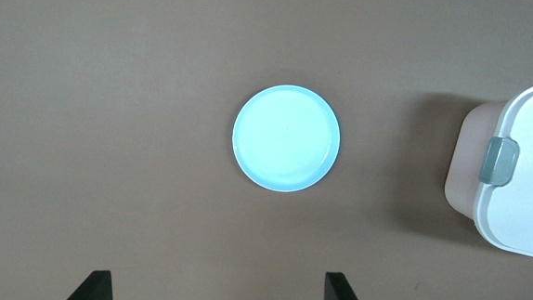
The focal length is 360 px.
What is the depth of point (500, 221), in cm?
49.3
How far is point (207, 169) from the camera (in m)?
0.65
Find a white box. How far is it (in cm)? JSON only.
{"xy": [507, 208], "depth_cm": 49.1}
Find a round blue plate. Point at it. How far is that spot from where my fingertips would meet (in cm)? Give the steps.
Where the fingertips would meet: at (218, 292), depth: about 16.4 cm
Round blue plate: at (286, 138), depth: about 63.5 cm
Forward = object depth - fingertip depth = 63.5 - 16.4 = 47.1 cm
Right of the fingertips: about 9.1 cm
Down from the fingertips: about -9.3 cm
Total distance = sqrt(forward^2 + right^2 + down^2) = sqrt(47.1^2 + 9.1^2 + (-9.3)^2) = 48.9 cm
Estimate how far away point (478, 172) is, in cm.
52.0
